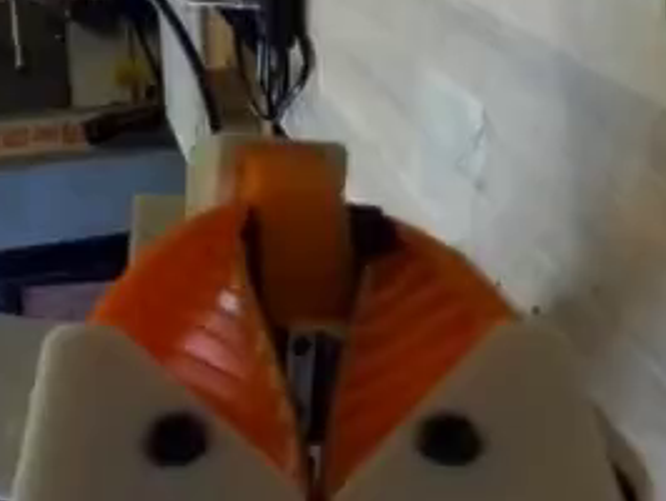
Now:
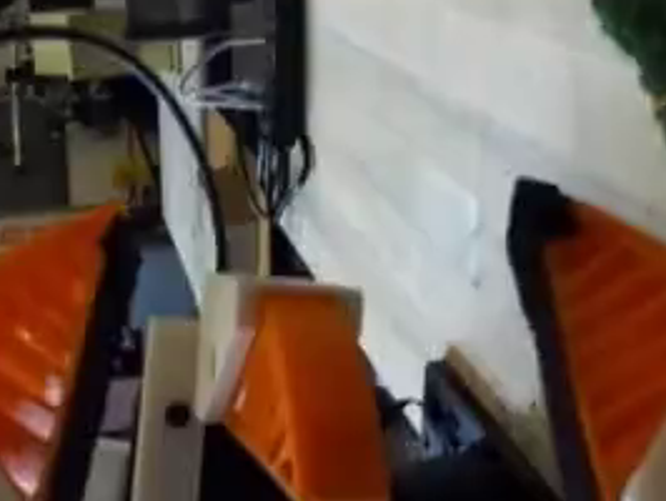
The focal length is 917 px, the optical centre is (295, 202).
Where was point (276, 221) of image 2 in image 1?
[277, 122]
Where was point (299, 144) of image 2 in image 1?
[298, 43]
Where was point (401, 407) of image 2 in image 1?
hidden
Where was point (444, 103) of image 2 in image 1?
[447, 1]
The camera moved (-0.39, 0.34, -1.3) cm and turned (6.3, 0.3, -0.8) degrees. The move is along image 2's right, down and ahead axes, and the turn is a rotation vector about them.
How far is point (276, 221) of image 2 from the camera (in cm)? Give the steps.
Match in image 1: (277, 122)
Lens distortion: small
Without the rotation = (277, 122) rotated by (-6.3, -0.3, 0.8) degrees = (273, 223)
Disparity in x = 273 - 276 = -3 px, too small to triangulate
Depth ≈ 96.1 cm
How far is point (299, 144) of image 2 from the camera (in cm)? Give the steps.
Match in image 1: (298, 43)
Lens distortion: small
Without the rotation = (298, 43) rotated by (-6.3, -0.3, 0.8) degrees = (295, 145)
Disparity in x = 295 - 299 = -4 px, too small to triangulate
Depth ≈ 84.2 cm
